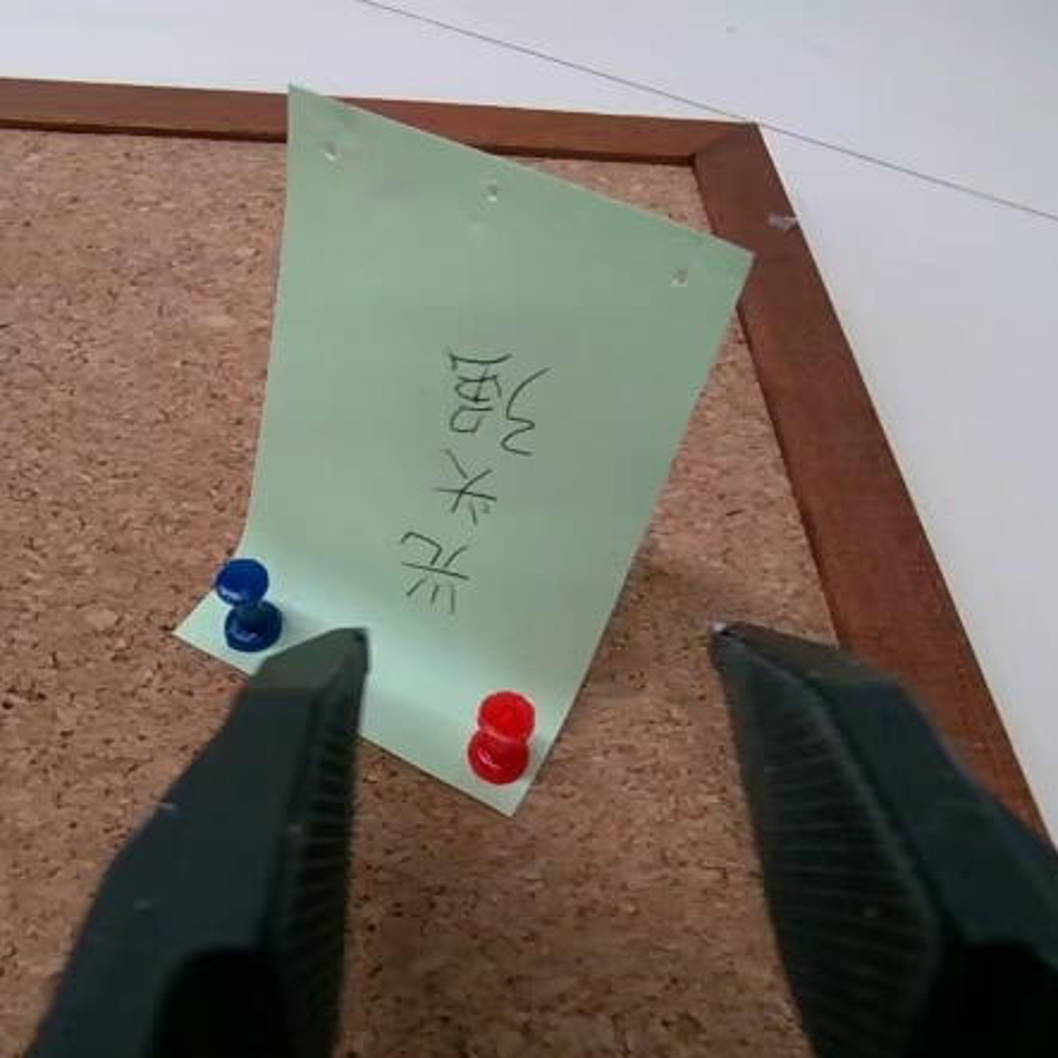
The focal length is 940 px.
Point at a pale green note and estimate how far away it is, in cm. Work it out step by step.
Pixel: (495, 457)
Edge pixels: (262, 396), (643, 537)
Apparent span = sqrt((643 - 262)^2 + (537 - 396)^2) = 406 px
True span ≈ 4.9 cm
Depth = focal length * true span / apparent span = 940 * 4.9 / 406 = 11.3 cm
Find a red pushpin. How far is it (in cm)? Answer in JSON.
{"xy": [505, 732], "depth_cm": 10.6}
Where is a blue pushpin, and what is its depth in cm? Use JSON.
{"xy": [247, 603], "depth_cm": 11.6}
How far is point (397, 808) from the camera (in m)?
0.111
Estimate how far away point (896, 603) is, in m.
0.133
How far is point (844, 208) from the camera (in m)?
0.219
